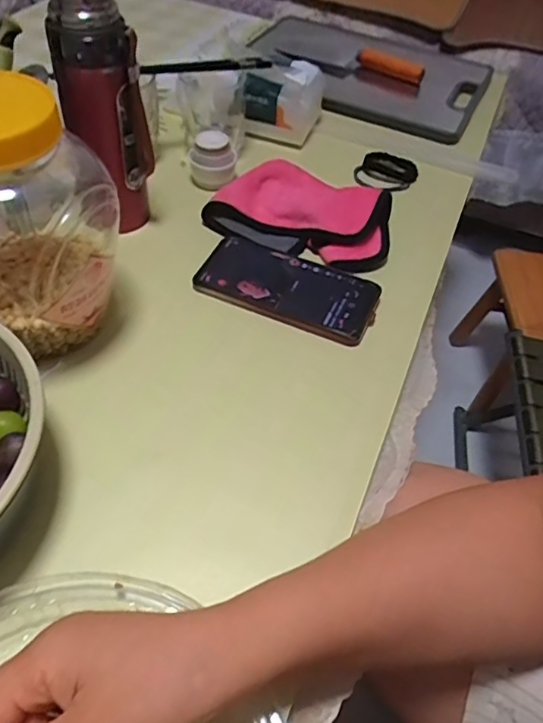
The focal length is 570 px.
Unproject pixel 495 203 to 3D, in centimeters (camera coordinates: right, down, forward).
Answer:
(50.2, -35.4, 126.8)

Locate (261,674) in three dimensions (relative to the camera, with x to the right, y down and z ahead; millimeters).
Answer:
(-5, 140, 254)

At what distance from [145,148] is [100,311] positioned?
174 mm

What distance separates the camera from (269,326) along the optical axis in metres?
0.510

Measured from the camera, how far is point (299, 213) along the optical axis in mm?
582

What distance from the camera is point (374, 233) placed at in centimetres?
56.7

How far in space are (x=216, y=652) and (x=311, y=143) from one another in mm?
629

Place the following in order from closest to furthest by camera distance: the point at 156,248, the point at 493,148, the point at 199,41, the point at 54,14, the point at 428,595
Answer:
the point at 428,595
the point at 54,14
the point at 156,248
the point at 199,41
the point at 493,148

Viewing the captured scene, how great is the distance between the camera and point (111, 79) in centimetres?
47.4

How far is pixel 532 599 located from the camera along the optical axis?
0.981 ft

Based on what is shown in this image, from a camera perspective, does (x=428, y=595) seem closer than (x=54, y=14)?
Yes

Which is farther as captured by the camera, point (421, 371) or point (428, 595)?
point (421, 371)

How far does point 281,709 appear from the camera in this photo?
315 mm

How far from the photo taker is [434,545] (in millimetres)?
310

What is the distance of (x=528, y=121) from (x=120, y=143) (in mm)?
1041

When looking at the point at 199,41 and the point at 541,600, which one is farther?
the point at 199,41

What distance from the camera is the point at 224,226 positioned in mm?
584

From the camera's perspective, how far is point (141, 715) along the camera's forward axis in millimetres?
235

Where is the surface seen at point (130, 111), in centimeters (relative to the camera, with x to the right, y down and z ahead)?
(-12.4, -22.0, 49.8)

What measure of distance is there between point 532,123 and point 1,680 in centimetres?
135.2

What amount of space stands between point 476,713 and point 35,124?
47.1 centimetres

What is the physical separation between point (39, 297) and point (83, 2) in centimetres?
24.0

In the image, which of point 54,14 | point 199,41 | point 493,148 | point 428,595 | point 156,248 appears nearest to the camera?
point 428,595
